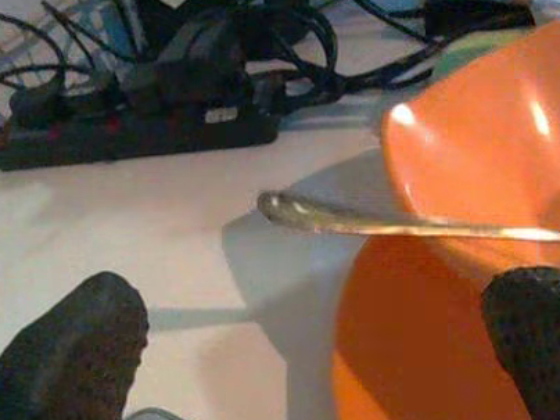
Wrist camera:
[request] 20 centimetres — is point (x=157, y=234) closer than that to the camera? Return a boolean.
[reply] False
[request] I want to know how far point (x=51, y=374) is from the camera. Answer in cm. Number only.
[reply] 6.7
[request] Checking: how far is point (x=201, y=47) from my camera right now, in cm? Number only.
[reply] 38.1
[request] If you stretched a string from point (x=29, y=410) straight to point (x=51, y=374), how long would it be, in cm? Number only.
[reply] 0.6
